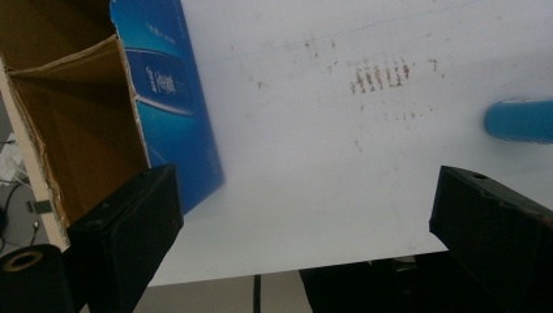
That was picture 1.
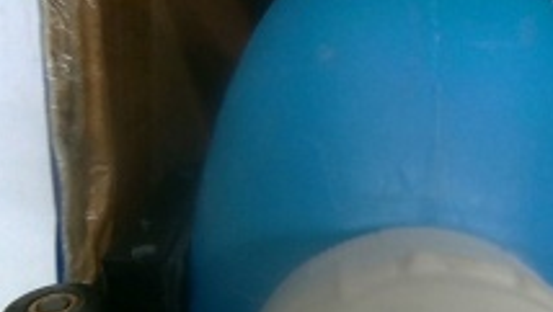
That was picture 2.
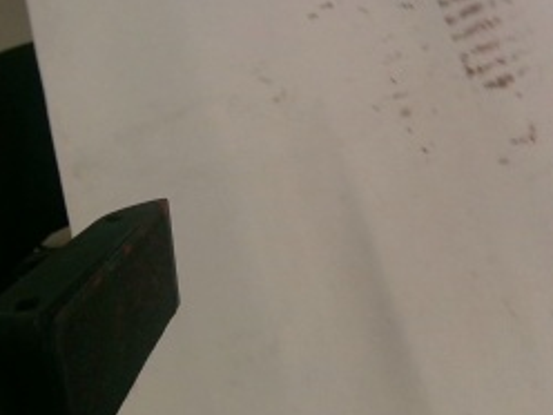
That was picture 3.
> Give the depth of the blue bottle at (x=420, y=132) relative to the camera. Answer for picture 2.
6.5 cm
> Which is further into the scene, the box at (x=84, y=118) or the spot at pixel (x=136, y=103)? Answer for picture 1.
the box at (x=84, y=118)
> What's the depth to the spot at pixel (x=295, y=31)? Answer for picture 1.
35.1 cm
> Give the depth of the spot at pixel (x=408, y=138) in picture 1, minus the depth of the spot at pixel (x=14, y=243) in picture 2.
8.8 cm
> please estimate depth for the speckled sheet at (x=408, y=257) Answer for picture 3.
24.1 cm
